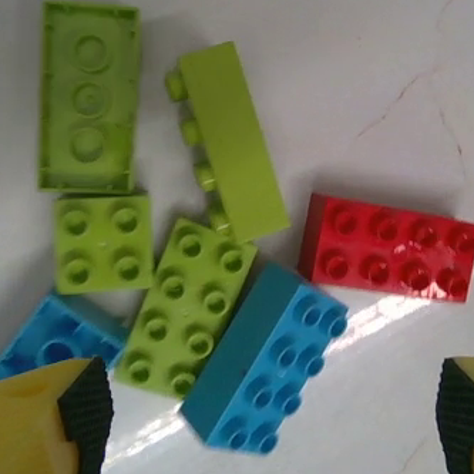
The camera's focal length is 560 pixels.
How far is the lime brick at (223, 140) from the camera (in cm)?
18.0
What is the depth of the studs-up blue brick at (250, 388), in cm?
18.6
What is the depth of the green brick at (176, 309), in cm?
20.7
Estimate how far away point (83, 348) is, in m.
0.186
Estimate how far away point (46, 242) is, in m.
0.200
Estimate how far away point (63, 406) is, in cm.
7.5
